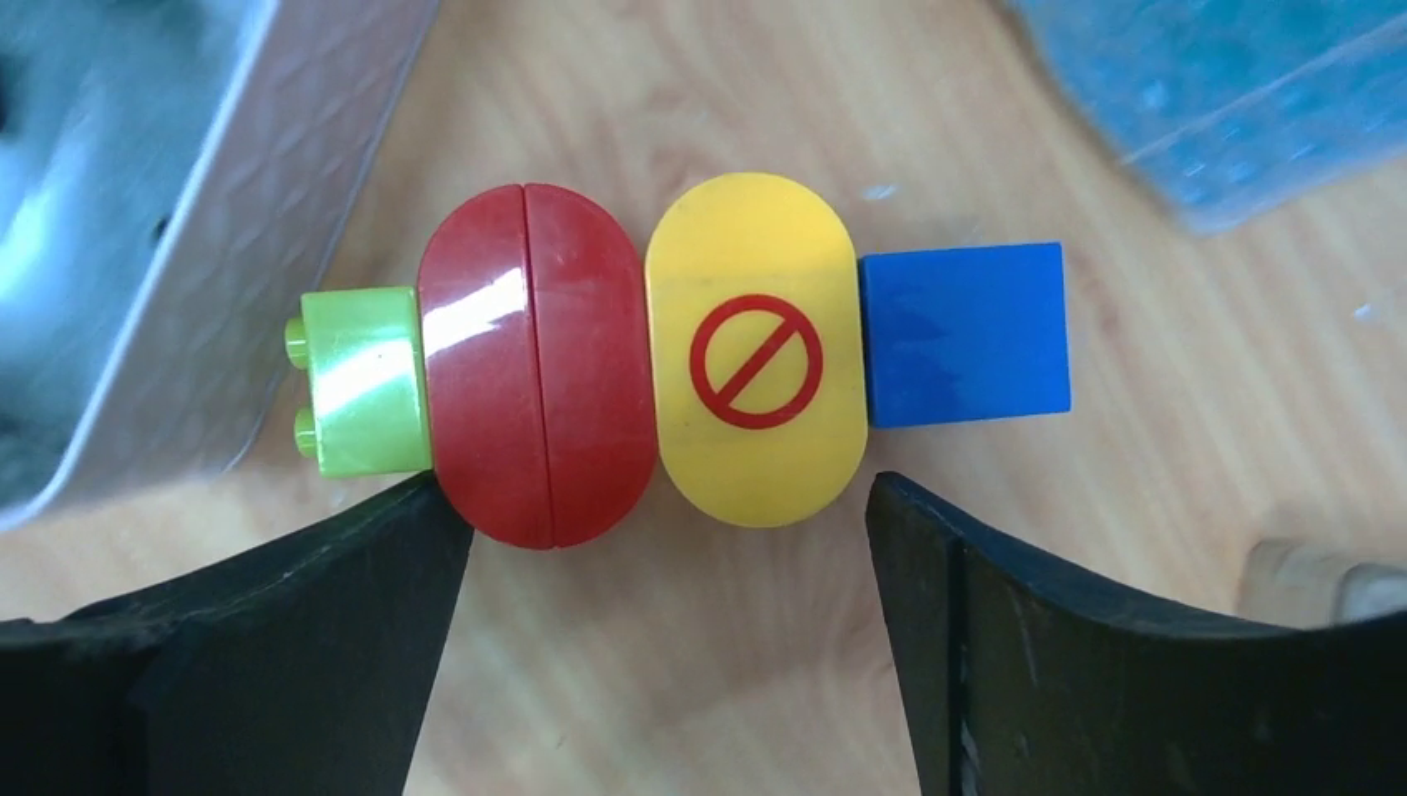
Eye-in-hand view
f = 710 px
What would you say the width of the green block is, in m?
0.019 metres
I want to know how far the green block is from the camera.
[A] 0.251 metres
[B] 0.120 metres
B
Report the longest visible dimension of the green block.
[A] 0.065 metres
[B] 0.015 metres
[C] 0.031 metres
C
